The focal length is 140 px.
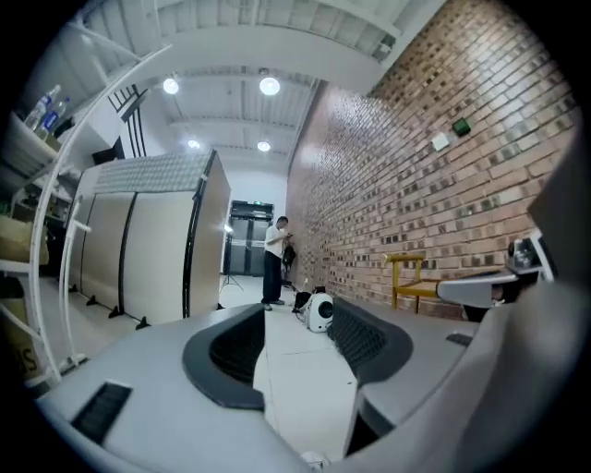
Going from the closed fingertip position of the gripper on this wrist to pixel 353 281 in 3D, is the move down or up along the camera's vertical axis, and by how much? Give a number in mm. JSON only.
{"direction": "down", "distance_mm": 411}

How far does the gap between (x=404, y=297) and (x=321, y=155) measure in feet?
7.99

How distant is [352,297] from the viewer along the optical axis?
1229 mm

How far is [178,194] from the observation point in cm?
103.1

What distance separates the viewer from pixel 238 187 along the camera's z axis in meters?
5.55

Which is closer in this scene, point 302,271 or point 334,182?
point 334,182

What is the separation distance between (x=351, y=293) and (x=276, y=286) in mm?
1280

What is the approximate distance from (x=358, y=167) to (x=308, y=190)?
1.69m

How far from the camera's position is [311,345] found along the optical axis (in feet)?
3.42

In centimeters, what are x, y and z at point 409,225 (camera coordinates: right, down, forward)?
(71.2, -4.8, 74.3)

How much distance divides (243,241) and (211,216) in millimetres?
4238

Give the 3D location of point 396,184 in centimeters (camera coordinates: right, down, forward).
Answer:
(71.4, -35.3, 84.7)

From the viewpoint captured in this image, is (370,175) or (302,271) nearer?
(370,175)

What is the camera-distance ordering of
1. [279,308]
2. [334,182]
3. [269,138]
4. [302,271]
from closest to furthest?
1. [334,182]
2. [279,308]
3. [302,271]
4. [269,138]

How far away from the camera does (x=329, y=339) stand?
1129mm

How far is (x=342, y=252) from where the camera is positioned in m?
1.51

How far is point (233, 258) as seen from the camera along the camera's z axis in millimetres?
5160

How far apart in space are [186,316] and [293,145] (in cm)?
604.1

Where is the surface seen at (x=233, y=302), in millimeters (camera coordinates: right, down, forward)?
(-1041, 1132, 2028)

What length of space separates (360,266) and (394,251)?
0.39 m

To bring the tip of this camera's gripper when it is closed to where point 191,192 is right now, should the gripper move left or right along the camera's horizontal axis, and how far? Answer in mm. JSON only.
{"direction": "left", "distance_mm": 950}

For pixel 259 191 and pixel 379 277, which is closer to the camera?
pixel 379 277

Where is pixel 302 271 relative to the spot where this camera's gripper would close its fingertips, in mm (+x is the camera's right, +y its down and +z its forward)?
(107, 739, 2751)

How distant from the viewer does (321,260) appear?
6.594ft

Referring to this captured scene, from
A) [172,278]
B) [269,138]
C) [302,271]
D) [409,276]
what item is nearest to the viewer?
[409,276]

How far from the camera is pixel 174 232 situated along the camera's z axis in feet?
3.20

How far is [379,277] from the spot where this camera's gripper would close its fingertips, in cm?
108.1
